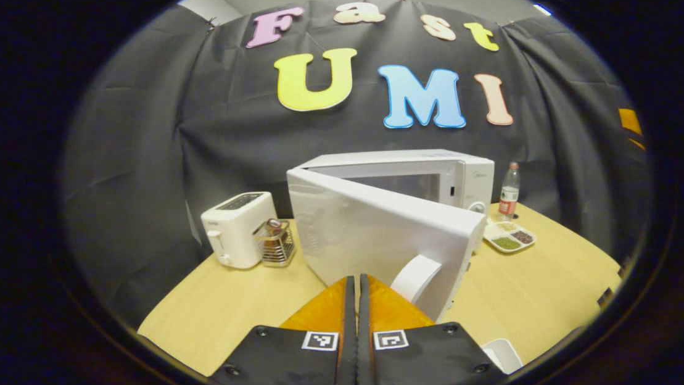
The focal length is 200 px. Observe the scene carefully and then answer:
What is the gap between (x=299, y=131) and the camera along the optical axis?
2.337ft

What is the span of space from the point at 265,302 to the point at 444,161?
1.660 feet

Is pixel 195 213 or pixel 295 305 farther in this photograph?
pixel 195 213

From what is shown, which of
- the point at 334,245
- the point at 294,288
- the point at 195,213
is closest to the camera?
the point at 334,245

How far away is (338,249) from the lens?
0.830 ft

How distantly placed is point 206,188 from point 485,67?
1.536 meters

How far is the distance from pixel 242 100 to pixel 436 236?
87.6cm

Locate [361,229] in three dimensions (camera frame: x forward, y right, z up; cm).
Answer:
(19.5, 2.0, -4.2)

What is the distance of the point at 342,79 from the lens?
2.180 feet

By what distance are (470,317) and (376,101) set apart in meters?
0.813

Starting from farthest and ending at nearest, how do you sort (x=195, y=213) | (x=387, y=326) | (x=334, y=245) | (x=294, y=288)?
1. (x=195, y=213)
2. (x=294, y=288)
3. (x=334, y=245)
4. (x=387, y=326)

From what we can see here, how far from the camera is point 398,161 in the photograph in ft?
1.196

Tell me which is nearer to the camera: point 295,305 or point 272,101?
point 295,305

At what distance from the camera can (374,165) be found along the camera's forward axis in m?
0.371

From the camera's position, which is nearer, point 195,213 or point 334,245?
point 334,245

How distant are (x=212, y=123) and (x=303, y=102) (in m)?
0.430

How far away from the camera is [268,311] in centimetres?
31.4

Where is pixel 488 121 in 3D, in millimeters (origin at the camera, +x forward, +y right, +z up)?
(672, 673, 375)

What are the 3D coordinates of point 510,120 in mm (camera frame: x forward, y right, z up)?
(654, 847, 410)

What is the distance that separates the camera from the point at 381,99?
2.246 feet

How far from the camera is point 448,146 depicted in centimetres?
72.0

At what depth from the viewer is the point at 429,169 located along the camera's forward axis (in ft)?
1.197
